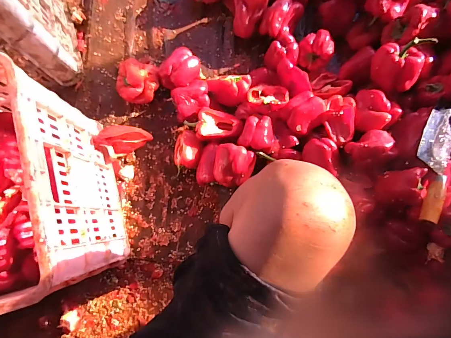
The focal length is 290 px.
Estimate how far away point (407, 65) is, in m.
0.570
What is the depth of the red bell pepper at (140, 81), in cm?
66.9
